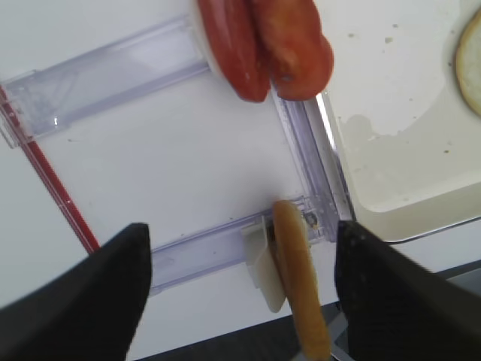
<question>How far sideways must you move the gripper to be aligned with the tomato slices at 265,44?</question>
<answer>0.012 metres right</answer>
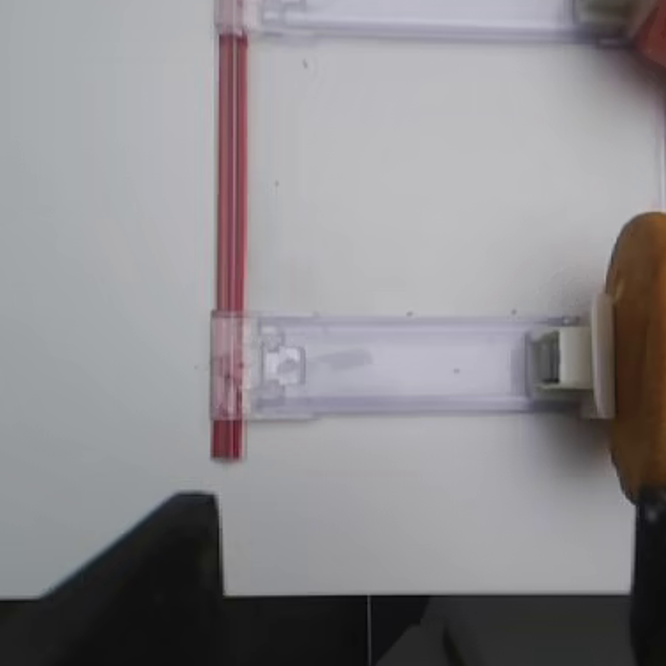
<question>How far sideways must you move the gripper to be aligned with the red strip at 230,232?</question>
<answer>0.068 metres left</answer>
